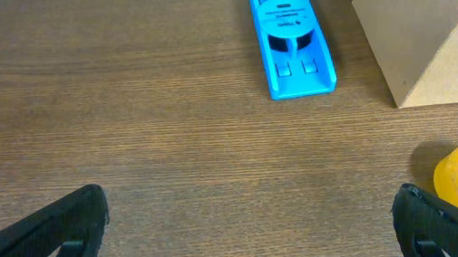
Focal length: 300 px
<question>How far forward along the gripper's axis does the box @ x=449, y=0 sit relative to the gripper's fingertips (mm)? No need to be exact.</question>
<answer>102</answer>
<question>Say whether the box is left of the gripper. (Y/N)</question>
<answer>N</answer>
